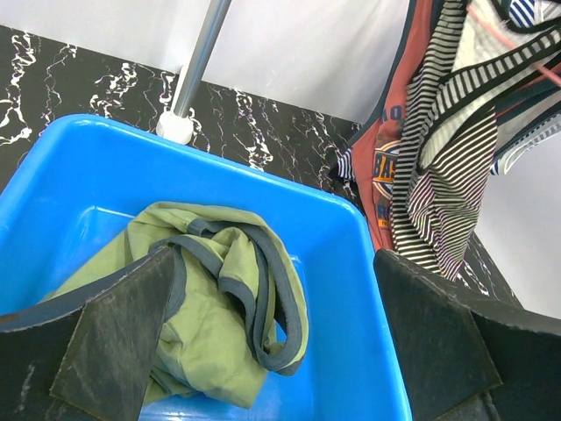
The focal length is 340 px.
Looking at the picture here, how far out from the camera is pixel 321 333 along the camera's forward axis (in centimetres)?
45.3

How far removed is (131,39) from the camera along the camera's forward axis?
629 millimetres

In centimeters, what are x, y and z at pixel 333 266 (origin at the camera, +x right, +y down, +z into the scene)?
(7.3, 7.4, 48.2)

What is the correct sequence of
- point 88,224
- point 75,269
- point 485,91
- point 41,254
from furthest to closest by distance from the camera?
point 485,91, point 88,224, point 75,269, point 41,254

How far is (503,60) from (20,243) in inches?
22.65

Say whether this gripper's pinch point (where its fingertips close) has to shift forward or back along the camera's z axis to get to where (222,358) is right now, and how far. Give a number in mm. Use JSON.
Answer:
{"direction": "forward", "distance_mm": 172}

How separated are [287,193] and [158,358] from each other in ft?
0.814

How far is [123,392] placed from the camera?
10.0 centimetres

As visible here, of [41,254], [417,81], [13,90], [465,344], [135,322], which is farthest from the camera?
[417,81]

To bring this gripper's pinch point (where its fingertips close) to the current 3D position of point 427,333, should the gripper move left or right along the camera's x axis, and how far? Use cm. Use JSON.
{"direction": "right", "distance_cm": 4.4}

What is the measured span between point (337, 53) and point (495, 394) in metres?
0.793

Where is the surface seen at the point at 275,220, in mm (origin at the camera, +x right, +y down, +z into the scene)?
(-9, 10, 492)

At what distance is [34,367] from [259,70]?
0.761 meters

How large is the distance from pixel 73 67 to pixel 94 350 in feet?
2.135

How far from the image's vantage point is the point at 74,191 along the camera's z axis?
1.285 feet

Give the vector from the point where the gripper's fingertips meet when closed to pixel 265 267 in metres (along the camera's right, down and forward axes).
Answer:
(-0.018, 0.045, 0.264)

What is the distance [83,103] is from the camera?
1.780 feet

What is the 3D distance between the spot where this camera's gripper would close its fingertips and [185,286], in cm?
25.0

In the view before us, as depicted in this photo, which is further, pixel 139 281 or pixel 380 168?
pixel 380 168

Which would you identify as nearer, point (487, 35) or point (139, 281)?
point (139, 281)

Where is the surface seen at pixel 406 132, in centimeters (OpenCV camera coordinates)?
(21.8, -14.2, 59.7)

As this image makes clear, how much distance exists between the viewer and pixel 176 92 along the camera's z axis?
630 mm

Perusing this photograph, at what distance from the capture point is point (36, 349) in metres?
0.064

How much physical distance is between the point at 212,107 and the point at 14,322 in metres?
0.669

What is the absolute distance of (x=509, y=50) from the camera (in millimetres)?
437

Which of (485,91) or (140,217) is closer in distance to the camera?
(140,217)

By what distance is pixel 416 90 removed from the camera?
587 mm
